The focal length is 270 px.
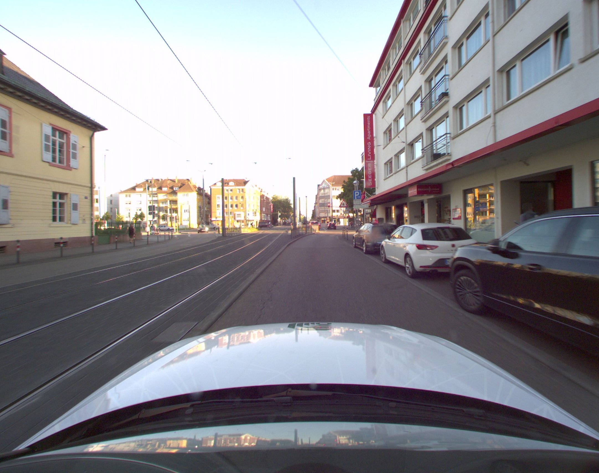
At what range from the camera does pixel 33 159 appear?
1590cm

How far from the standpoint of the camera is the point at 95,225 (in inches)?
817

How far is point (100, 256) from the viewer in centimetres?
1430

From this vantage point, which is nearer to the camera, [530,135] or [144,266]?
[530,135]

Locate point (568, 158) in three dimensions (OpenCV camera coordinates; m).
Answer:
(7.12, -2.03, 6.77)

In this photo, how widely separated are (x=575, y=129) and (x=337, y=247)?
11.9m

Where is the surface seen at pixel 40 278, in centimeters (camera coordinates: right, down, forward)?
(-745, 119, 804)

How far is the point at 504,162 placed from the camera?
8846 mm

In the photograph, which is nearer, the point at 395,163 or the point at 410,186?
the point at 410,186

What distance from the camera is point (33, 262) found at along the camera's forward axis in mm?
12451

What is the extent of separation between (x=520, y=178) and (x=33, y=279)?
15911 mm

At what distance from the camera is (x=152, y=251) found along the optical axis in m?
16.6

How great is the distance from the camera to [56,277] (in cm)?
809

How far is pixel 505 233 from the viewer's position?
3582mm

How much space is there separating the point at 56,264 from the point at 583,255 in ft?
51.6

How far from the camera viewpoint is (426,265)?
21.6 ft

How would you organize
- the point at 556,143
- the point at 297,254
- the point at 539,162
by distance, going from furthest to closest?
the point at 297,254
the point at 539,162
the point at 556,143

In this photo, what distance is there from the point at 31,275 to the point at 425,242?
40.7 feet

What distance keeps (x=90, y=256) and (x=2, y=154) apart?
7.02m

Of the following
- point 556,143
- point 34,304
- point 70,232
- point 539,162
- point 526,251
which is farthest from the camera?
point 70,232

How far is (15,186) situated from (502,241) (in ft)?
71.5

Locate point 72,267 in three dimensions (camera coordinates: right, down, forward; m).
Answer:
(-8.91, 1.17, 10.92)

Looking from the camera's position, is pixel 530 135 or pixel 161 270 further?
pixel 161 270
